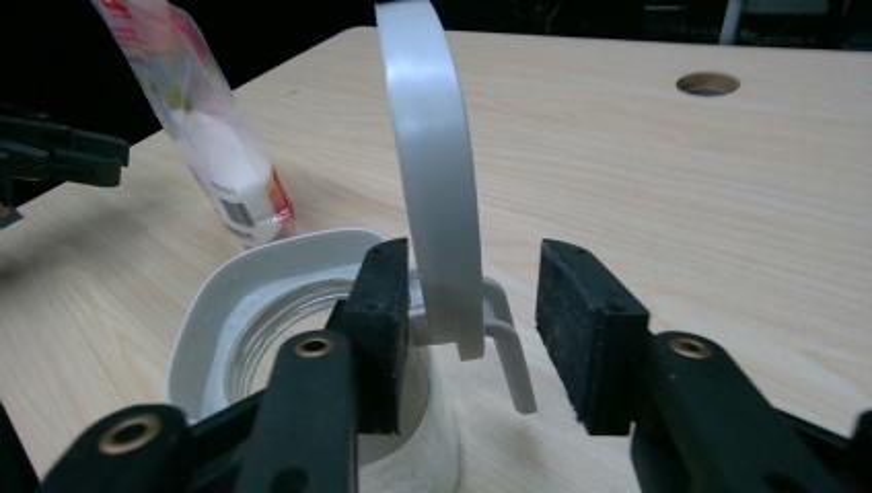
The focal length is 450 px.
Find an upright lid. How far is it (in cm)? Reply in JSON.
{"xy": [428, 155], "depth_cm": 7.7}
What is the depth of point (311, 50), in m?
0.670
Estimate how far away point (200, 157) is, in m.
0.278
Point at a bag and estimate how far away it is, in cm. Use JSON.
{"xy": [204, 132], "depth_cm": 26.6}
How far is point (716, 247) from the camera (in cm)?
26.0
